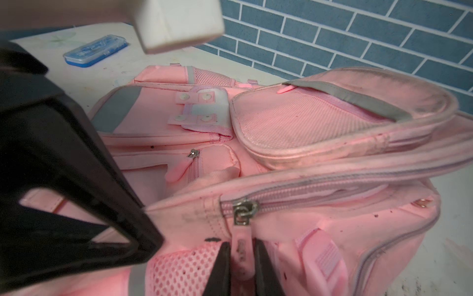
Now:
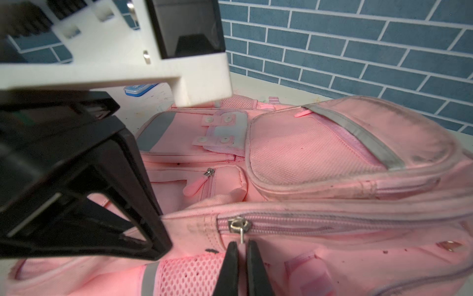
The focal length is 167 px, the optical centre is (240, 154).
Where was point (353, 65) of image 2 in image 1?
[324, 53]
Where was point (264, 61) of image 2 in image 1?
[237, 41]
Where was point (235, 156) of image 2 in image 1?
[220, 135]
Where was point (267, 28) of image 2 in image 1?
[242, 4]
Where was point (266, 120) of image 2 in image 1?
[249, 98]
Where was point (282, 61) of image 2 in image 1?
[256, 43]
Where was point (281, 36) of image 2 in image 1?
[256, 15]
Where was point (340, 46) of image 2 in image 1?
[312, 32]
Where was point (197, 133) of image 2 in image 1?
[170, 111]
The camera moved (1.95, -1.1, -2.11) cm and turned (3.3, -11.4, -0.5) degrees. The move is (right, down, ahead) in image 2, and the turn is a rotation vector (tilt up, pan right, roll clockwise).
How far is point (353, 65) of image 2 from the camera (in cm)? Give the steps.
Match in image 1: (324, 53)
Lens distortion: small, but non-square pixels can throw off triangulation
Estimated depth: about 43.4 cm
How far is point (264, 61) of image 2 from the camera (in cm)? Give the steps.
Match in image 1: (237, 41)
Lens distortion: small, but non-square pixels can throw off triangulation
Estimated depth: about 54.8 cm
